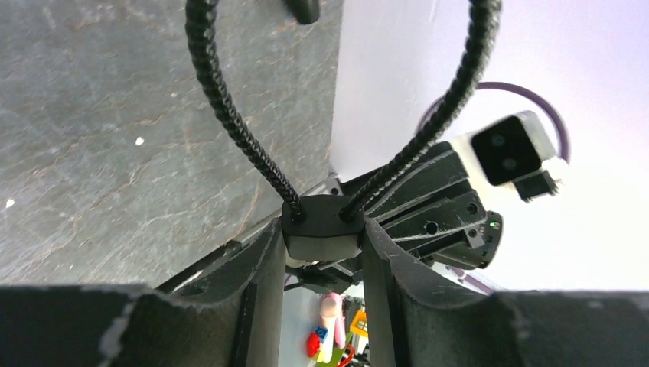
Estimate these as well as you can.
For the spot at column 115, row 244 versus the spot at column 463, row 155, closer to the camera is the spot at column 463, row 155.
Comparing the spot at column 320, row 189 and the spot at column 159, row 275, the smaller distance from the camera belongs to the spot at column 159, row 275.
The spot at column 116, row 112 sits 25.8 cm from the camera.
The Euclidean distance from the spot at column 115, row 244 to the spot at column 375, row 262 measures 26.7 cm.
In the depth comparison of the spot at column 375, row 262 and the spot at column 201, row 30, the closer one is the spot at column 201, row 30.
